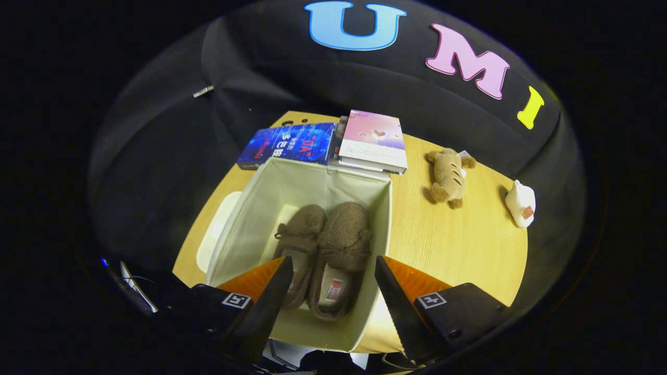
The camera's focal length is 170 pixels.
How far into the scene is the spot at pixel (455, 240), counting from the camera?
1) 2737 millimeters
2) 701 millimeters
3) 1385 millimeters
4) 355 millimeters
4
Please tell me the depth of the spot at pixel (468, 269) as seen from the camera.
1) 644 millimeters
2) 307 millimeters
2
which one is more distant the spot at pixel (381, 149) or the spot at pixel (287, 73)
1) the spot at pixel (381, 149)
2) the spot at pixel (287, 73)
2
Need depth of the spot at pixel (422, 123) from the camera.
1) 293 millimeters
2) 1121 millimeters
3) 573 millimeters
3
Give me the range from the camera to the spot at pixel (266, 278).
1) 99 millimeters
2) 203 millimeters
1
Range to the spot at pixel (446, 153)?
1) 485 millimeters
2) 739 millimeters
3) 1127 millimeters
1
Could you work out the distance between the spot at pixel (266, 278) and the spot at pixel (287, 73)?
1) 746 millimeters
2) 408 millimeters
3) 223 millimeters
1
